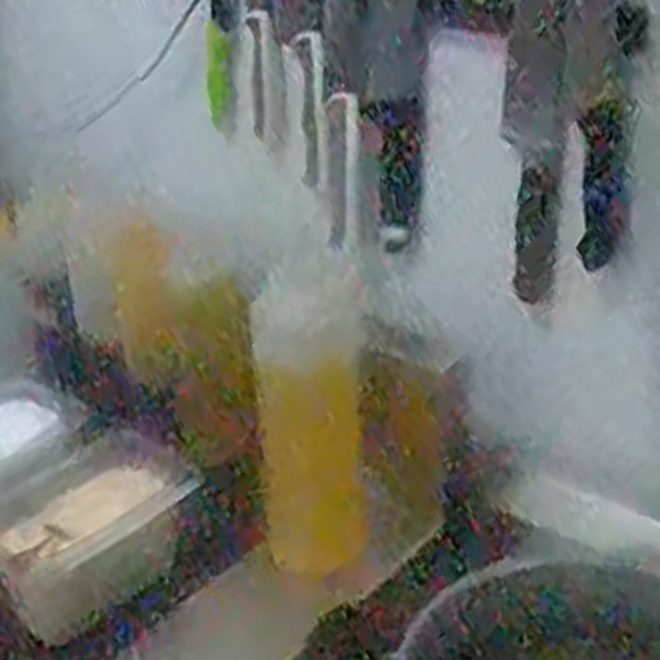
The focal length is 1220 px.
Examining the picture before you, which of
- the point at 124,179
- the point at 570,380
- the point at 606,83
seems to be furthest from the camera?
the point at 124,179

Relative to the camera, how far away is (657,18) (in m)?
0.781

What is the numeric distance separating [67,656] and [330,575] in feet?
0.665

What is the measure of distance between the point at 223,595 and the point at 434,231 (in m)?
0.317

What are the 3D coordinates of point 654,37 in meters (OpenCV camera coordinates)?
(0.206, -0.186, 0.788)

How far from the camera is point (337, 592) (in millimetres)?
916

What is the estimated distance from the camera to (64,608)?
2.708ft

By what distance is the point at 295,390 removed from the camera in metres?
0.885

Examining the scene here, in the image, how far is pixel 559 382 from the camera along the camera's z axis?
0.913m

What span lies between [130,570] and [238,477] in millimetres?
100

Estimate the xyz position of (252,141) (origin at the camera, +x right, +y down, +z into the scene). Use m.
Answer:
(-0.066, -0.160, 1.044)

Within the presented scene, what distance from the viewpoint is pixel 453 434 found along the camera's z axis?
0.923m

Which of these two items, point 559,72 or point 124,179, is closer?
point 559,72

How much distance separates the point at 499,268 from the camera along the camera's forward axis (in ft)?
2.970

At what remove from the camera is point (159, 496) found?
845 millimetres

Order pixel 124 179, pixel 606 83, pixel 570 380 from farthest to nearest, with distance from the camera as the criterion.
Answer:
pixel 124 179 > pixel 570 380 > pixel 606 83

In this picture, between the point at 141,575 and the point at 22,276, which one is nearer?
the point at 141,575

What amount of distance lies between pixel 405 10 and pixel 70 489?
0.421m

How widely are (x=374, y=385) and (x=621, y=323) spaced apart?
0.185m

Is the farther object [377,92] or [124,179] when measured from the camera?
[124,179]

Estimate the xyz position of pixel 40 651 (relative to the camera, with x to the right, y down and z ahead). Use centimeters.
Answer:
(-19.9, 22.1, 82.8)

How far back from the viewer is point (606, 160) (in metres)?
0.833

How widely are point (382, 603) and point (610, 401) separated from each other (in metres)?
0.229
